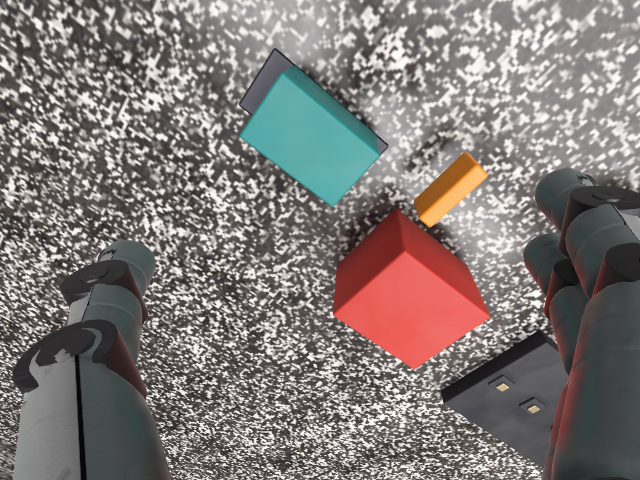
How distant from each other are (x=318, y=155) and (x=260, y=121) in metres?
0.043

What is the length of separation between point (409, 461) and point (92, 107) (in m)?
0.548

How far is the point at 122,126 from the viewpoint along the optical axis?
0.296 metres

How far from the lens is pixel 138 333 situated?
0.097 metres

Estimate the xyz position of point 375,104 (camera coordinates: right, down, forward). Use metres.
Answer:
(0.041, -0.100, 0.271)

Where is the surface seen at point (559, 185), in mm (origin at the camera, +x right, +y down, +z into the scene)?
(70, -16, 107)

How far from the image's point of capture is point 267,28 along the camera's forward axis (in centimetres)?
25.2

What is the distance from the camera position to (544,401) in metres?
0.390

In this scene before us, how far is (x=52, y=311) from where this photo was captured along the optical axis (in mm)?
411

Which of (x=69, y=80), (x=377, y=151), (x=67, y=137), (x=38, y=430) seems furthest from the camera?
(x=67, y=137)

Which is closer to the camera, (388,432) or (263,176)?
(263,176)

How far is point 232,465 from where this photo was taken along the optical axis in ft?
1.784

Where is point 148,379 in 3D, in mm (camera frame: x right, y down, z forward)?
(-214, 174, 458)

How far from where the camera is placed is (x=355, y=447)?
0.494m

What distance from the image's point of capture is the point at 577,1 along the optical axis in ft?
0.754

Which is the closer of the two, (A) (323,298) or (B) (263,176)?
(B) (263,176)

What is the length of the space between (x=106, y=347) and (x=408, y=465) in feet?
1.775

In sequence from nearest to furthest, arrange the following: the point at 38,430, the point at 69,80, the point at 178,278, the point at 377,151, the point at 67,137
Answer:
the point at 38,430 → the point at 377,151 → the point at 69,80 → the point at 67,137 → the point at 178,278

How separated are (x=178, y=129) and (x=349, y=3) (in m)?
0.158

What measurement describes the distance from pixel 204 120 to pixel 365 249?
166mm

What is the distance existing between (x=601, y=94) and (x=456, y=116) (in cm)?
9.7

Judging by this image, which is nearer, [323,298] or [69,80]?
[69,80]

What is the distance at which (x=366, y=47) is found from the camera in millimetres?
253
